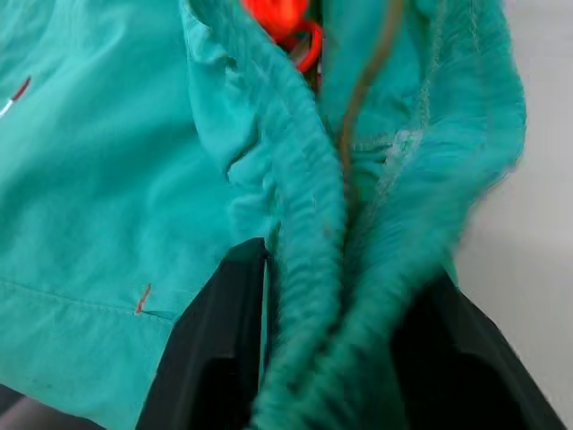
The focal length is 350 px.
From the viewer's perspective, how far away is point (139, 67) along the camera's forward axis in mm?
128

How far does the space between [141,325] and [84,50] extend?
0.110m

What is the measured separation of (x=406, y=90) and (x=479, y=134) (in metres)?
0.023

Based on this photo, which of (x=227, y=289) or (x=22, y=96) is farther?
(x=22, y=96)

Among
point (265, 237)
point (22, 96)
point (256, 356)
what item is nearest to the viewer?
point (256, 356)

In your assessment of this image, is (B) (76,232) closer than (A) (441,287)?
No

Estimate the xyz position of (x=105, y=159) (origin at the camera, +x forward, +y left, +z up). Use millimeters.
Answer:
(118, 59, 19)

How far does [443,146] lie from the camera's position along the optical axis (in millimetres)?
89

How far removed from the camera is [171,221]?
0.368ft

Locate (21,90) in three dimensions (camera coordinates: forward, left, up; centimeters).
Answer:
(14.9, 11.1, 5.3)

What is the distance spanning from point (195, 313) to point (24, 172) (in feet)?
0.300

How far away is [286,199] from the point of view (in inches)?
3.26

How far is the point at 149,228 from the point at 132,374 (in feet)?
0.141

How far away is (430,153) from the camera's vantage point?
0.088 meters

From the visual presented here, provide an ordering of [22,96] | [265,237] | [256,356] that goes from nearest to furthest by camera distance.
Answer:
[256,356]
[265,237]
[22,96]

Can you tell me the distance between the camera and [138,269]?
0.109 metres

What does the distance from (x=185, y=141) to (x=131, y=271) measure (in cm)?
4.6

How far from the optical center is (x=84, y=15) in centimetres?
14.7

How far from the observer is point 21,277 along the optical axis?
4.44 inches

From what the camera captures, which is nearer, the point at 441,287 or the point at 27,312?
the point at 441,287

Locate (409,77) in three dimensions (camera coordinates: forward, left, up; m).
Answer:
(0.097, -0.035, 0.038)

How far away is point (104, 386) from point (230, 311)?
62mm

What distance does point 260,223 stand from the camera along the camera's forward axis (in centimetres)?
9.9
